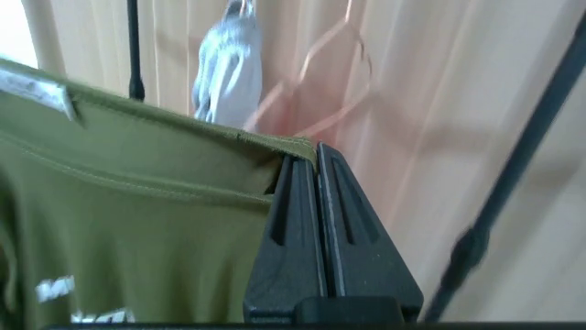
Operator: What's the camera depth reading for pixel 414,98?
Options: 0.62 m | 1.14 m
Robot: 0.62 m
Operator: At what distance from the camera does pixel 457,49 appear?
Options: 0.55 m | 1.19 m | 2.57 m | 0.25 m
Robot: 0.55 m
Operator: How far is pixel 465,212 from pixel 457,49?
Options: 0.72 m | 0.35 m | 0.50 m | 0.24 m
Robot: 0.35 m
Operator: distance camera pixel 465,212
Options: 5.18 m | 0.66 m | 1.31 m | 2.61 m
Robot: 0.66 m
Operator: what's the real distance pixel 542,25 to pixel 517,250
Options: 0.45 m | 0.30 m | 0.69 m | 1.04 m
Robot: 0.45 m
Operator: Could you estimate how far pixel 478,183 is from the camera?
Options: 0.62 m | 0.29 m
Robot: 0.62 m
